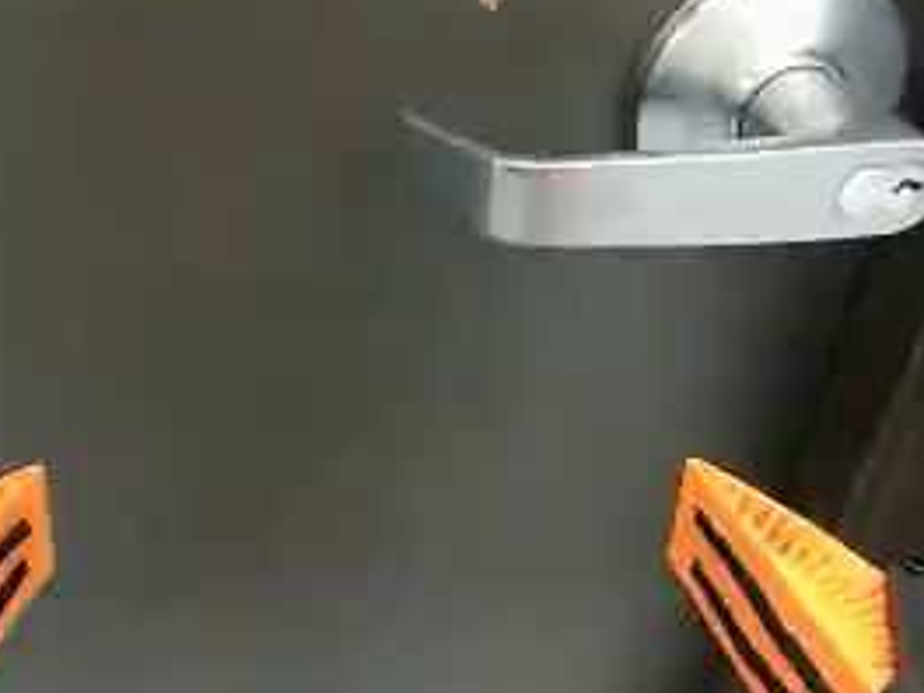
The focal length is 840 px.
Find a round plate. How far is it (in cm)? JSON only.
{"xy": [768, 19], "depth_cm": 25.0}
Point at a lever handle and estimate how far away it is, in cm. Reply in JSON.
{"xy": [775, 141], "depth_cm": 21.2}
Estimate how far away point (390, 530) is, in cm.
36.0
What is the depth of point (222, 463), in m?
0.332
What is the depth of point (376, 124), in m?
0.267
